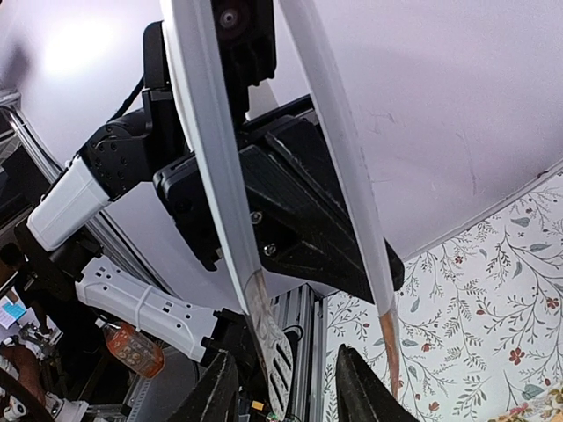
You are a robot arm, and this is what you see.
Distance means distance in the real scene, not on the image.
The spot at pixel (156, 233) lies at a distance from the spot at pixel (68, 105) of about 32.3 cm.
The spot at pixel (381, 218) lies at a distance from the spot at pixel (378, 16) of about 32.9 cm.
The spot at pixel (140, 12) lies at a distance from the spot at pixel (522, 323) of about 68.0 cm.
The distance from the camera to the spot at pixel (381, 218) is 50.3 cm.
